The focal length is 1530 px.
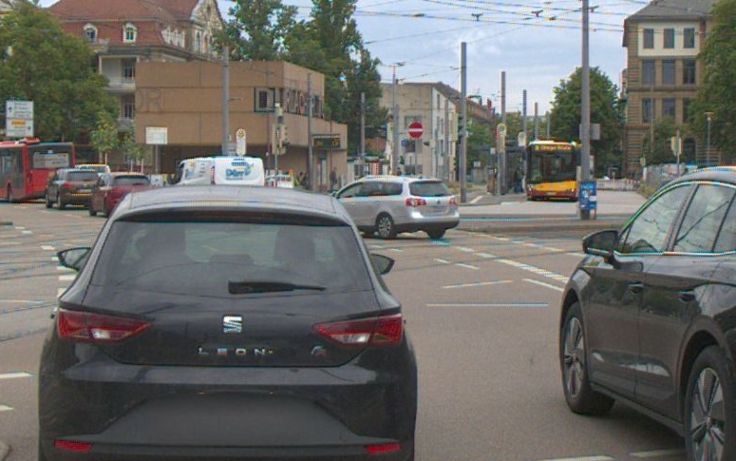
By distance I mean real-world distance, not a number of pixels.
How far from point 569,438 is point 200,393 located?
370cm

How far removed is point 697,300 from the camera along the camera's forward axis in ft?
26.7

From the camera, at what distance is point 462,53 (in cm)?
7152

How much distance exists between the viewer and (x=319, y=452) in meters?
6.27

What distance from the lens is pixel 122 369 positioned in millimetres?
6298

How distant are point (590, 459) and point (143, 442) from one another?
3231mm

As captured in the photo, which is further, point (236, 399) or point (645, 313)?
point (645, 313)

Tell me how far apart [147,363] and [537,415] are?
443 centimetres

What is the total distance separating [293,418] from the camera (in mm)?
6269

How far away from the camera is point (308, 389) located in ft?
20.6

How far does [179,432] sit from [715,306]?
3.03 m

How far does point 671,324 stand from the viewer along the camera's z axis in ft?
27.4

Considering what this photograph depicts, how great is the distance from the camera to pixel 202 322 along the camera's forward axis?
20.7 ft

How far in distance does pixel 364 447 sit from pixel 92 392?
1.14m

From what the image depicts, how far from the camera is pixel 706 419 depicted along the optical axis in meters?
7.98

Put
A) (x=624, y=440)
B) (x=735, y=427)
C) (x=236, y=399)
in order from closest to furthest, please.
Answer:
1. (x=236, y=399)
2. (x=735, y=427)
3. (x=624, y=440)

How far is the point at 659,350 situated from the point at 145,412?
3.74 meters

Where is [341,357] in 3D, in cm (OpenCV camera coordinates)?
(-11, 50, 632)

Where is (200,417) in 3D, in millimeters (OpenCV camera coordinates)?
(-671, 715, 6193)

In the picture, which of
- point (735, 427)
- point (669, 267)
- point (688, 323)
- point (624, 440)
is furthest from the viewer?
point (624, 440)

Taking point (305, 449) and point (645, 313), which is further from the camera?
point (645, 313)

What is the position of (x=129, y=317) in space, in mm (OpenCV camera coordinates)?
(-983, 343, 6331)

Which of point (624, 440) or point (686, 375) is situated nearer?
point (686, 375)
